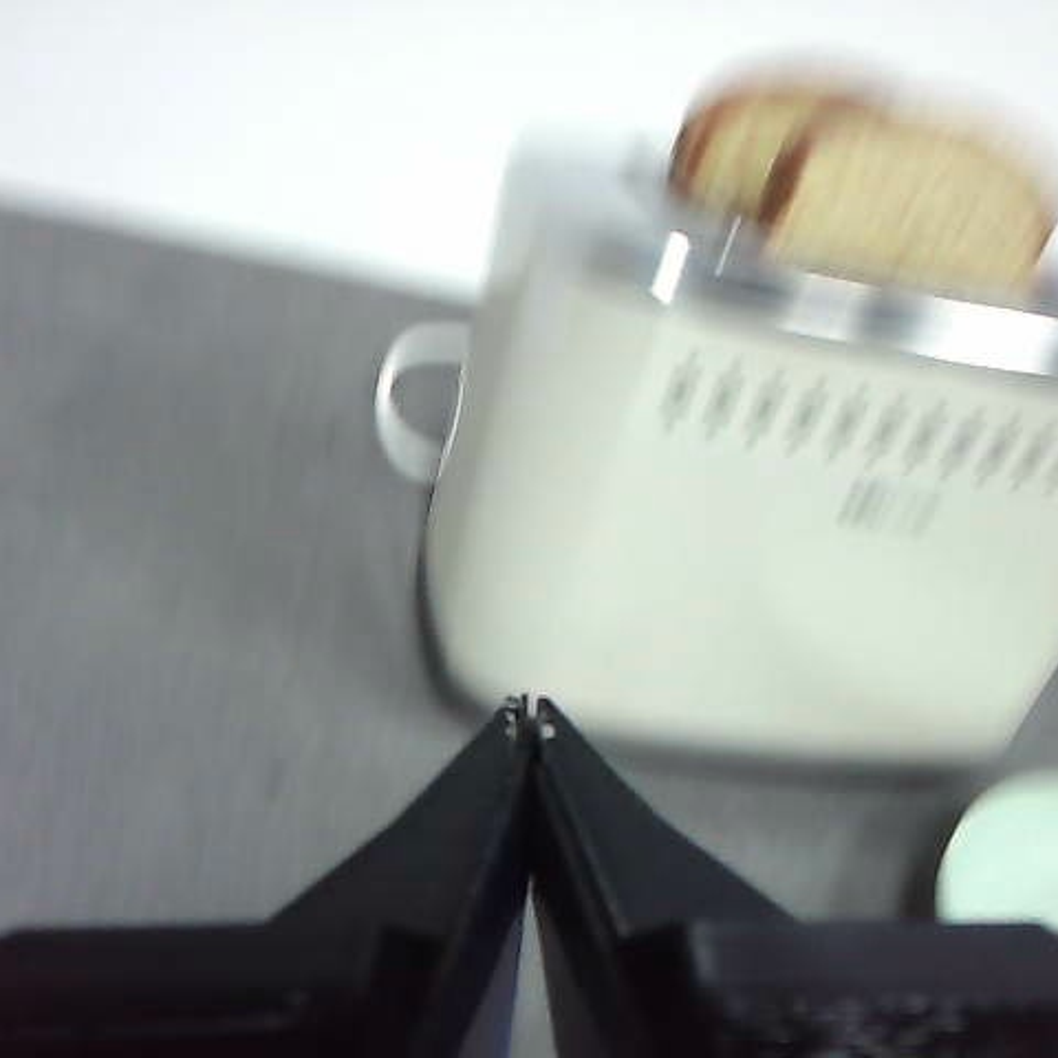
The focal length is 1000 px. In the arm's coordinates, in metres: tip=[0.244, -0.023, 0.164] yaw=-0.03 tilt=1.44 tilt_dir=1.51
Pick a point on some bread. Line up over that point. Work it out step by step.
Bread: pixel (915, 203)
Spot straight below the gripper: below the image
Offset right in the image ≈ 0.114 m
Offset up in the image ≈ 0.227 m
Image right, in the arm's axes = (cos(yaw), sin(yaw)) = (cos(-0.03), sin(-0.03)) = (1.000, -0.030)
Image up, in the arm's axes = (-sin(yaw), cos(yaw)) = (0.030, 1.000)
Move = offset right * image right + offset up * image up = 0.114 * (1.000, -0.030) + 0.227 * (0.030, 1.000) = (0.121, 0.224) m
New position = tip + move = (0.244, -0.023) + (0.121, 0.224) = (0.365, 0.201) m
Length of the move = sqrt(0.121^2 + 0.224^2) = 0.255 m
Lined up before moving (within 0.02 m)? 0.255 >= 0.02, so no
